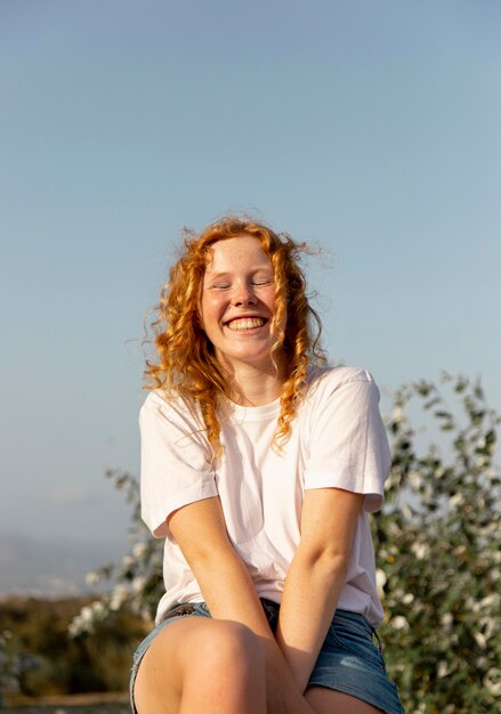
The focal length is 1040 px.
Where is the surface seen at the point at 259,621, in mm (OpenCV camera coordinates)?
(19, 563, 2209)

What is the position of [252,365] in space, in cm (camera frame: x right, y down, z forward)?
(1, 2, 258)

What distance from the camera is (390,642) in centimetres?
420

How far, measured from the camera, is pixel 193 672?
6.28 ft

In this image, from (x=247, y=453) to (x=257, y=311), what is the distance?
0.35 meters

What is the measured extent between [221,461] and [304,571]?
1.18 feet

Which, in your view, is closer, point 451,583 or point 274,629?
point 274,629

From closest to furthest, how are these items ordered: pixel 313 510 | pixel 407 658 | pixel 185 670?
pixel 185 670, pixel 313 510, pixel 407 658

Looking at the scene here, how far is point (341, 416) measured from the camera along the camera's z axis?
7.97ft

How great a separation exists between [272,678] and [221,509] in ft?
1.53

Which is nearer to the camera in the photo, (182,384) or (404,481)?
(182,384)

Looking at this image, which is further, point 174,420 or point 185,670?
point 174,420

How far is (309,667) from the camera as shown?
85.9 inches

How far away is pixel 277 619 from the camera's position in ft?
7.54

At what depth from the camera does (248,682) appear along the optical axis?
187cm

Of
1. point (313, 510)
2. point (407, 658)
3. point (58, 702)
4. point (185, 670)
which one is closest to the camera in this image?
point (185, 670)

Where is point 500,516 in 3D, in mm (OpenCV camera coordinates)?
(1043, 664, 4328)

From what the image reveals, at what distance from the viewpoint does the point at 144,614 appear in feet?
15.8

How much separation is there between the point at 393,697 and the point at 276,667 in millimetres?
331

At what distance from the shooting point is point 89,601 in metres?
9.23

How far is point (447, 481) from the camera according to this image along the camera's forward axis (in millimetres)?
4516

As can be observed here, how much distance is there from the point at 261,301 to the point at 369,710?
0.98 m

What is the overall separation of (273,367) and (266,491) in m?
0.32
